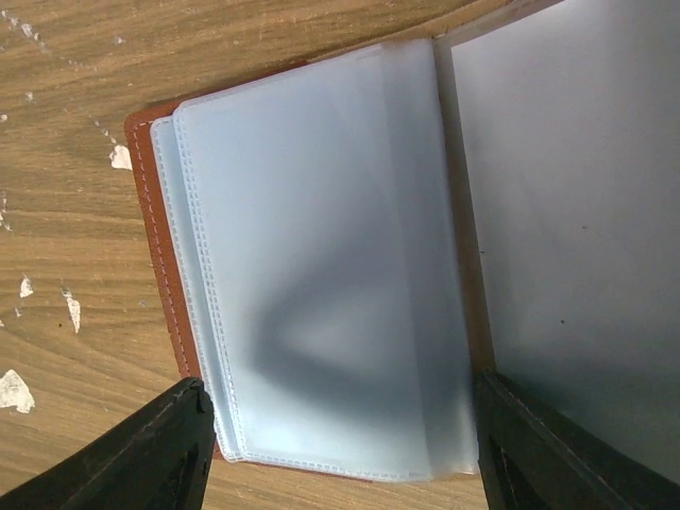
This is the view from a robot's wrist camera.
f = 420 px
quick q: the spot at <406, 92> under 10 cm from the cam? yes
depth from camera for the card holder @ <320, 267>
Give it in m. I'd estimate 0.097 m.
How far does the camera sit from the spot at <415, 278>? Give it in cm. The camera is 8.9 cm from the spot at <415, 278>.
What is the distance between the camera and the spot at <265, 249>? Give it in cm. It's about 10.2 cm away.
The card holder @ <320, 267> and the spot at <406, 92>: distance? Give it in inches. About 1.7 in apart.
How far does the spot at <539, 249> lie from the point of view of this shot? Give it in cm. Roughly 8.5 cm from the viewpoint.
